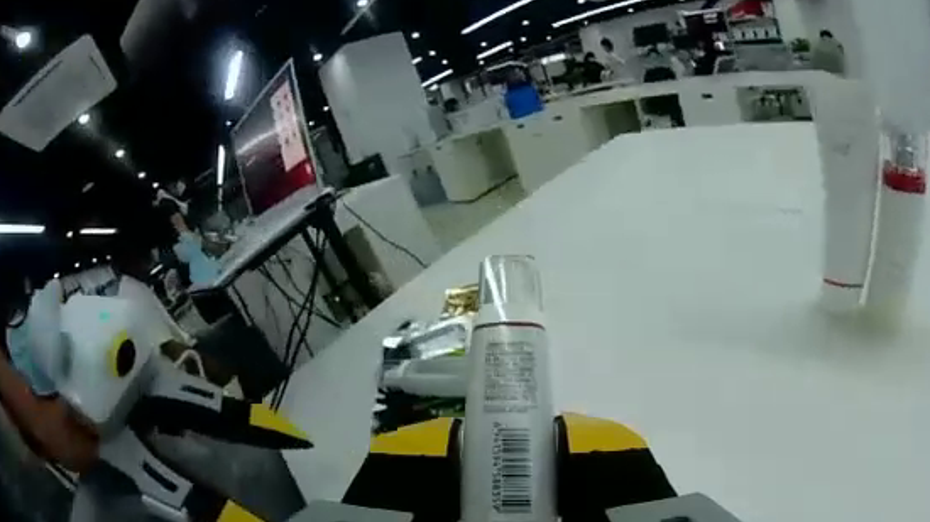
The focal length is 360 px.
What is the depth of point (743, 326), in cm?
24.7
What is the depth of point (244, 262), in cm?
38.8
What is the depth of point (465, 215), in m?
3.493
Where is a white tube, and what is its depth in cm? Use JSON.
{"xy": [508, 467], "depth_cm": 8.9}
